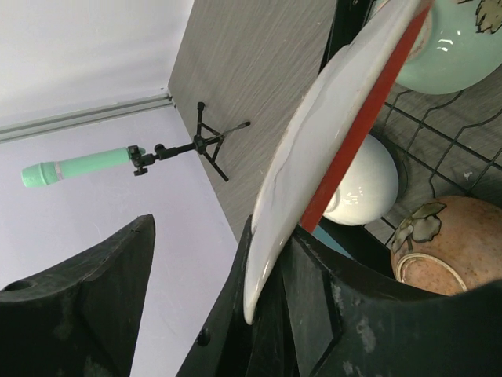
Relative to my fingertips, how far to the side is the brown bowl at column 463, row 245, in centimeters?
Approximately 20.5 centimeters to the right.
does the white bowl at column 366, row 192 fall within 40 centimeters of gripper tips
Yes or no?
yes
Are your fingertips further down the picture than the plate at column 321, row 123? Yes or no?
Yes.
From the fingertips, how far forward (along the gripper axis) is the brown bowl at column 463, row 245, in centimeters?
Roughly 6.1 centimeters.
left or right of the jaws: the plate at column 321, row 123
My answer: right.
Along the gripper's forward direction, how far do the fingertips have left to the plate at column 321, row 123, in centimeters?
Something like 0.9 centimeters.
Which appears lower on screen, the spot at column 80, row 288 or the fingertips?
In the picture, the spot at column 80, row 288 appears lower than the fingertips.
